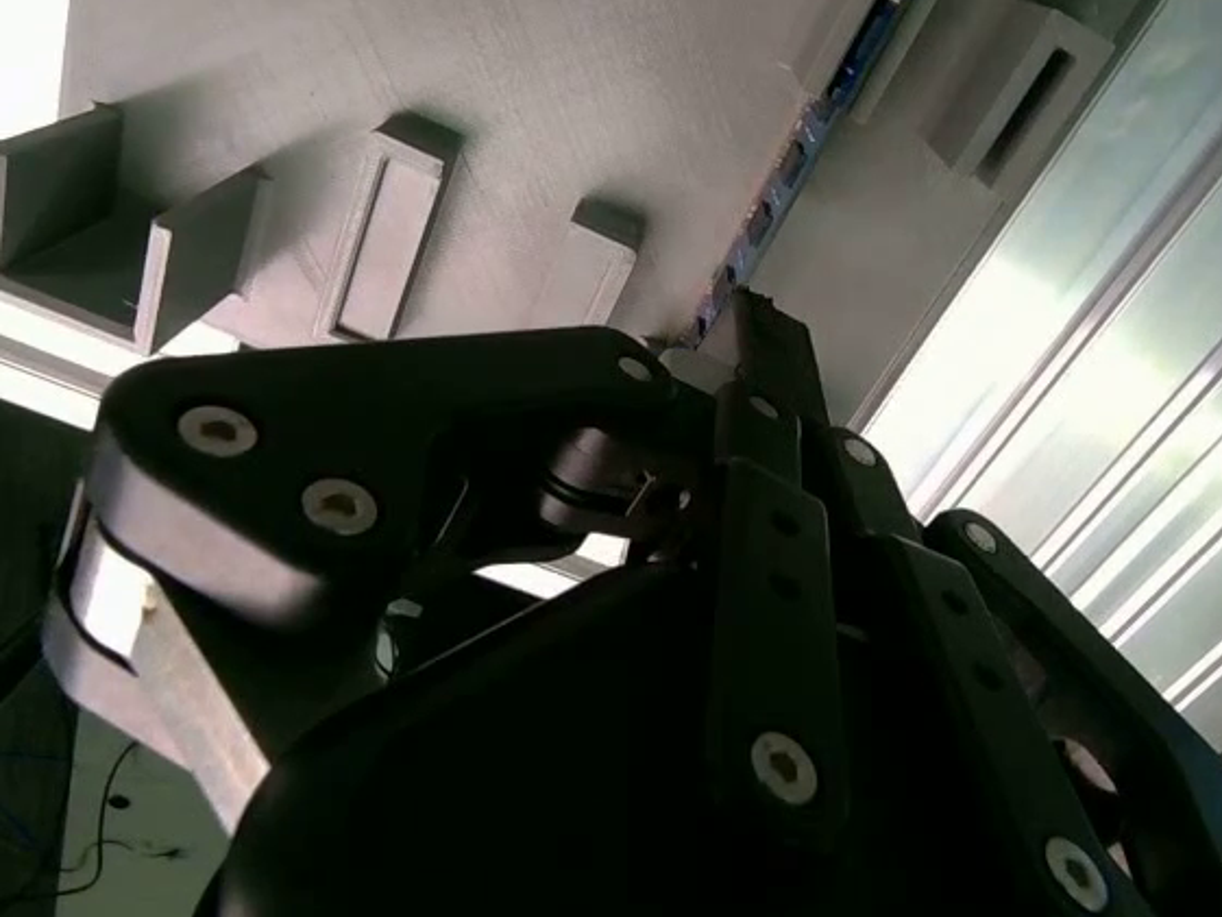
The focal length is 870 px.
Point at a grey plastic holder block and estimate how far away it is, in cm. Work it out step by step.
Position in the image: (414, 153)
Edge pixels: (348, 219), (424, 246)
Apparent size = √((424 - 348)² + (246 - 219)²) = 81 px
Actual size ≈ 1.8 cm
Distance = focal length · actual size / apparent size = 870 · 1.8 / 81 = 19.3 cm
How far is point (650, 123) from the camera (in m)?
0.197
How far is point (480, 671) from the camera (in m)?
0.070
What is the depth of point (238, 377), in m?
0.082
